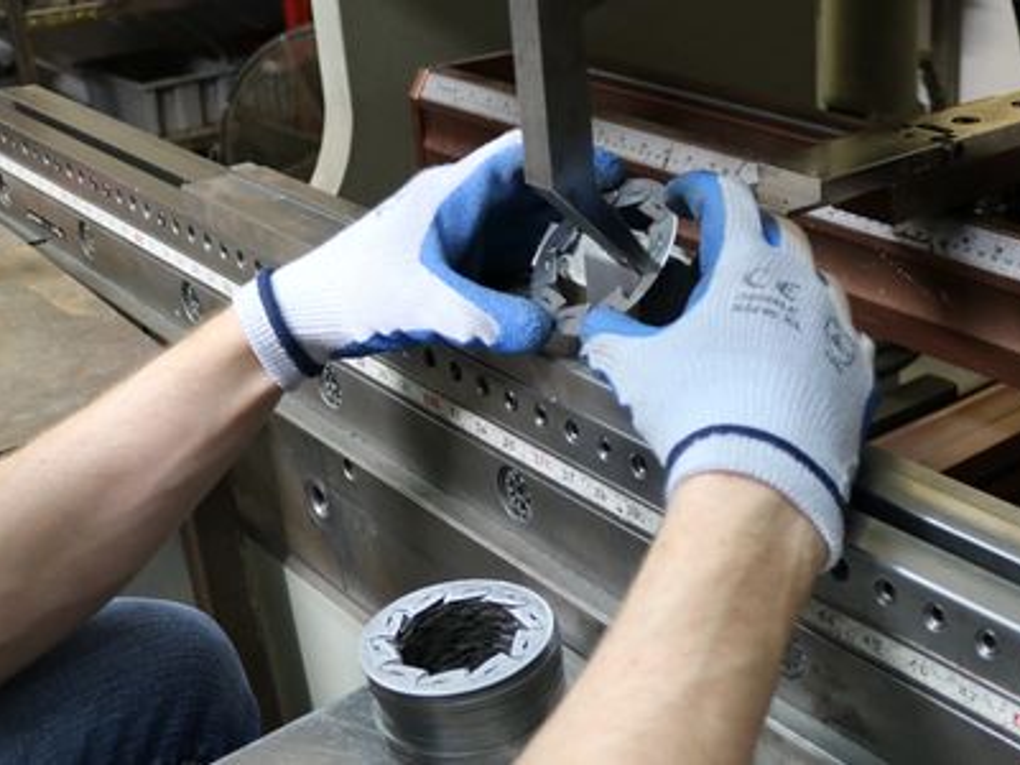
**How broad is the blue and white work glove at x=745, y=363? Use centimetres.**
10.9 centimetres

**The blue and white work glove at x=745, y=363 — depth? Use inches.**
37.2 inches

